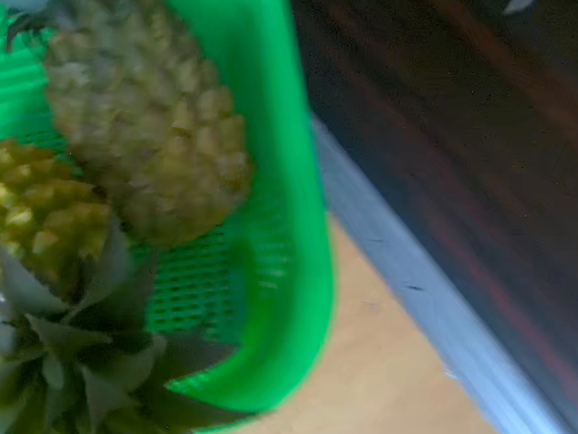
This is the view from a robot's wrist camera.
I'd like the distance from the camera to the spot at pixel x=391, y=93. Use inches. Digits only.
11.0
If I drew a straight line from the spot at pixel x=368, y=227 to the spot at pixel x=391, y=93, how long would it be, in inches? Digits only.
3.2
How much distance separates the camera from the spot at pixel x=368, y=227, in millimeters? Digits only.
318
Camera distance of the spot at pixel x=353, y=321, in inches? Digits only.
11.6
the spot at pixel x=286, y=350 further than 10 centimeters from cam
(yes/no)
yes
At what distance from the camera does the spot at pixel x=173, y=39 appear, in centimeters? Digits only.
22.4
